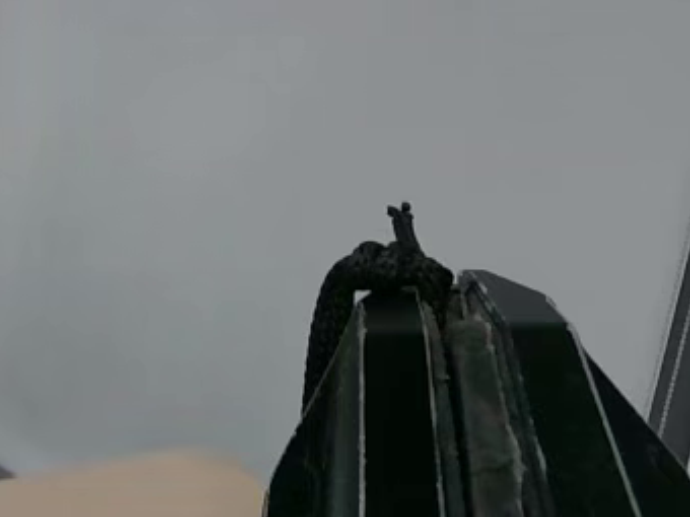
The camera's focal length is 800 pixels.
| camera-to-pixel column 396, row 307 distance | 8.2 cm |
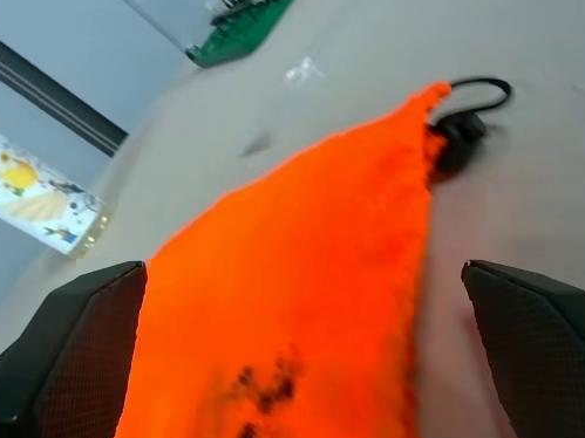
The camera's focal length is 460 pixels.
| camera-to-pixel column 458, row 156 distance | 15.1 cm |
